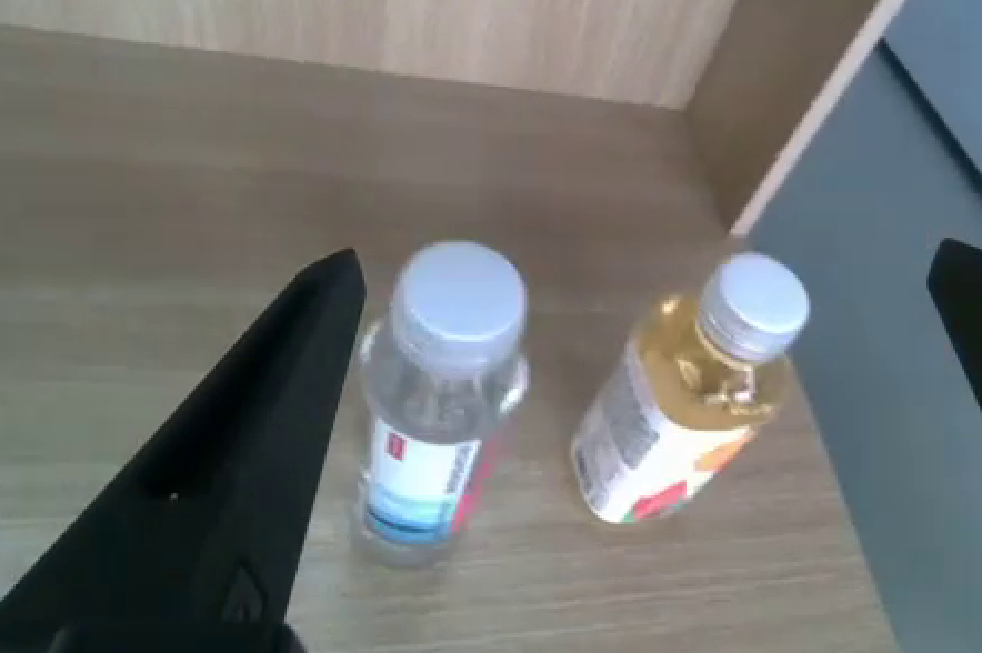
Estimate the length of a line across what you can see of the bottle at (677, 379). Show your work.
True size: about 6.6 cm
Edge pixels: (631, 336), (745, 441)
Size in the image = sqrt((745 - 631)^2 + (441 - 336)^2) = 155 px
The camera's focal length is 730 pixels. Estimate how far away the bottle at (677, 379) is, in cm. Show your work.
Depth = focal length * true size / size in the image = 730 * 6.6 / 155 = 31.1 cm
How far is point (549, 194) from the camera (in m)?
0.529
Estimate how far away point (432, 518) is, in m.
0.292
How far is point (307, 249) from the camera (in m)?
0.441
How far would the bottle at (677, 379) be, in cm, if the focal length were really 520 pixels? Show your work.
Depth = focal length * true size / size in the image = 520 * 6.6 / 155 = 22.1 cm
